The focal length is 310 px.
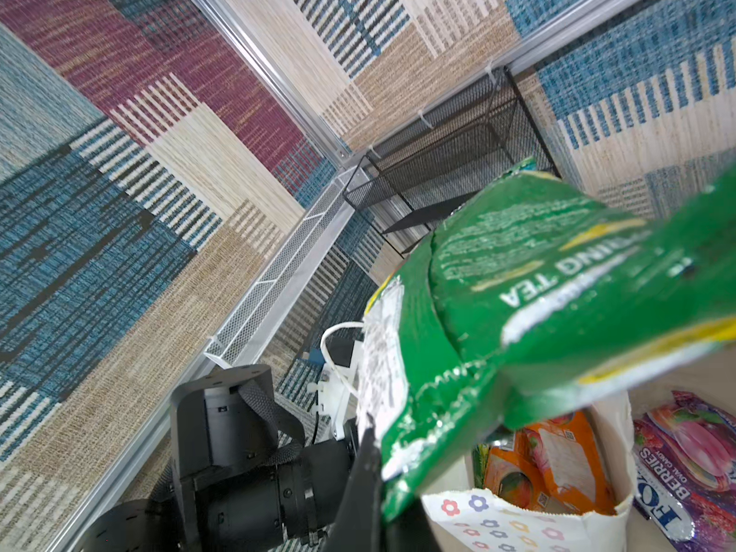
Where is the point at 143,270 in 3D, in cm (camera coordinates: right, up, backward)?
(-34.7, 0.8, -49.5)

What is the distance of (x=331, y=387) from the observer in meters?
0.301

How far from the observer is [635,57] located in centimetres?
40.2

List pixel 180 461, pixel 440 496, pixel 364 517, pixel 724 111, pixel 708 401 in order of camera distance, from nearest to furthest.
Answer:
pixel 364 517 < pixel 180 461 < pixel 440 496 < pixel 708 401 < pixel 724 111

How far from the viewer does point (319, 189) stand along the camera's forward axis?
724 mm

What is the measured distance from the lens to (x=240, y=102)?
0.625 meters

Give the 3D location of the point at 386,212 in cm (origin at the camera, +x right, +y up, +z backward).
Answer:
(5.0, 15.4, -80.6)

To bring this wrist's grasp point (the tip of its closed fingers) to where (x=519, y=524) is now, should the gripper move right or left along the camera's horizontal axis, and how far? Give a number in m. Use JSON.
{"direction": "right", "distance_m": 0.111}

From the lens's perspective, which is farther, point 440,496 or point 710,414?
point 710,414

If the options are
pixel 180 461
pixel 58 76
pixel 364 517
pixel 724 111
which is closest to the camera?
pixel 364 517

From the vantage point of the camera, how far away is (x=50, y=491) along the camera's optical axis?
410mm

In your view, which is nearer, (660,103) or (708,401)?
(708,401)

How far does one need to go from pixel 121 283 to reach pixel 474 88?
0.602 meters

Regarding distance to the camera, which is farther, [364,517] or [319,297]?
[319,297]

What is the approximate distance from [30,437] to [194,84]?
55.1 cm

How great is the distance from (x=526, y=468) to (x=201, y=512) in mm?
336

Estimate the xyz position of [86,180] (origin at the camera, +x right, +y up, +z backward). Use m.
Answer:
(-0.406, 0.129, -0.464)

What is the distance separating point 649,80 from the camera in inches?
16.27

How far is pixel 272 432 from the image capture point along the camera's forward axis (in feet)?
0.759

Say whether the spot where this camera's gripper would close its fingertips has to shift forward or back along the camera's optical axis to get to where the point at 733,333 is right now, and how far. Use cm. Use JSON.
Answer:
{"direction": "back", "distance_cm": 3.8}

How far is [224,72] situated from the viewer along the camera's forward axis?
0.611 m

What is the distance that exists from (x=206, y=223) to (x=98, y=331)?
215mm

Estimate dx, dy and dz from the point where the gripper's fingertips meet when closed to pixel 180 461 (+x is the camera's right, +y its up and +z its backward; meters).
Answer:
(-0.119, -0.058, -0.104)

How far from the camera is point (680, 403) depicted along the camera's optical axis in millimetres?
359

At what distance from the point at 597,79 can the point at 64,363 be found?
2.728ft

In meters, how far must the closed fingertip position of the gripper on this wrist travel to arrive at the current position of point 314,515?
0.172

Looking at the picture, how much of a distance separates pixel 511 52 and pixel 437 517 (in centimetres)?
52.3
